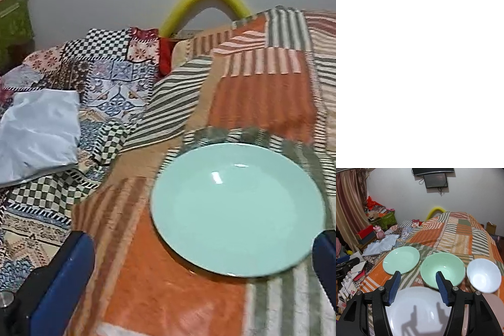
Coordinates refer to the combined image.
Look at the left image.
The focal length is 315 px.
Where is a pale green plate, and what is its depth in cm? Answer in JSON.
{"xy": [237, 209], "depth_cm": 33.3}
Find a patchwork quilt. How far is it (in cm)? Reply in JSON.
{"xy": [86, 108], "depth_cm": 78.0}
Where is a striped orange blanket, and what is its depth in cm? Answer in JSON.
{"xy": [173, 312], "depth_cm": 23.7}
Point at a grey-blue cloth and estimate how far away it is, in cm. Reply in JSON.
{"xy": [9, 143], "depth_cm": 60.1}
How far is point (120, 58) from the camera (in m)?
0.952
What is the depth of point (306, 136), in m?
0.453
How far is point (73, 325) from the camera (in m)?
0.234
